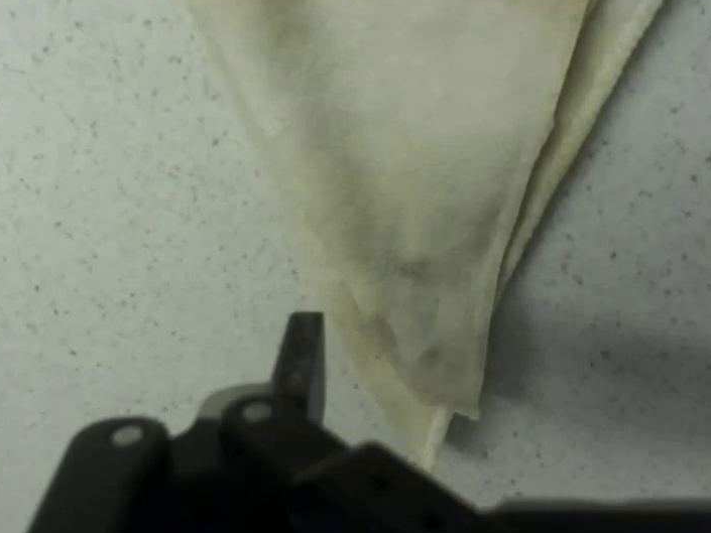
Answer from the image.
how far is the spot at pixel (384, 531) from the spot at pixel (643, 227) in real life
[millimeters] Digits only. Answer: 158
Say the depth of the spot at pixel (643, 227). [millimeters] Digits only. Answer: 214
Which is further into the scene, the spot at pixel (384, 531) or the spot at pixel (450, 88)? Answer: spot at pixel (450, 88)
